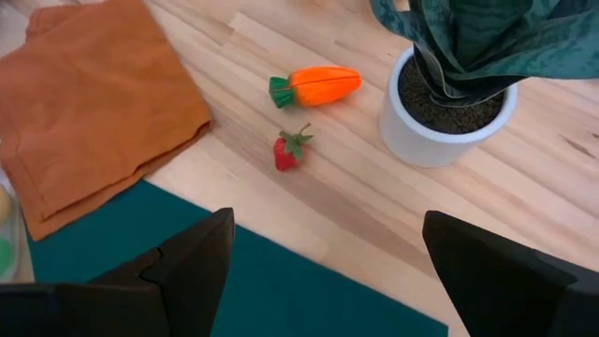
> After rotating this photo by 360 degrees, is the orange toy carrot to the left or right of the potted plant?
Left
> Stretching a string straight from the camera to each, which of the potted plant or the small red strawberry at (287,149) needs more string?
The small red strawberry
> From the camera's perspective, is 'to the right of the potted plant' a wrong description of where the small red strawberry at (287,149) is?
Yes
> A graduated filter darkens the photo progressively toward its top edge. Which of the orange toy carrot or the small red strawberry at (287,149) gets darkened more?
The orange toy carrot
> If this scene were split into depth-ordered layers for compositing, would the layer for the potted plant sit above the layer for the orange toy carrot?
Yes
